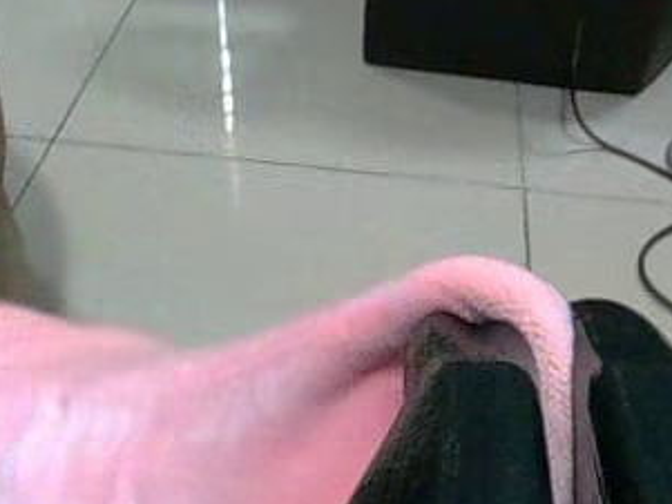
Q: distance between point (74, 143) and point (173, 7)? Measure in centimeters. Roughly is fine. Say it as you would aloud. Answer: Thirty centimetres
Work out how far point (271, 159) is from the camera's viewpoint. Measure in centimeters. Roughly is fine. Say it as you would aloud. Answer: One hundred three centimetres
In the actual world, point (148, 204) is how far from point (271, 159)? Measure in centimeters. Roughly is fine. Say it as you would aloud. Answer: Fourteen centimetres
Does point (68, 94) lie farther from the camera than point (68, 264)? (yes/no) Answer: Yes
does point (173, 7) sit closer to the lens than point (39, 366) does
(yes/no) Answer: No
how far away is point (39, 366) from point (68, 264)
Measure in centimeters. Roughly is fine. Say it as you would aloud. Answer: Seventy-four centimetres
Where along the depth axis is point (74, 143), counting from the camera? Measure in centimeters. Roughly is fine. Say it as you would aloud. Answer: One hundred four centimetres
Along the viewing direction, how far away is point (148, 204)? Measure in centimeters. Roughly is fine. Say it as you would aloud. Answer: Ninety-eight centimetres
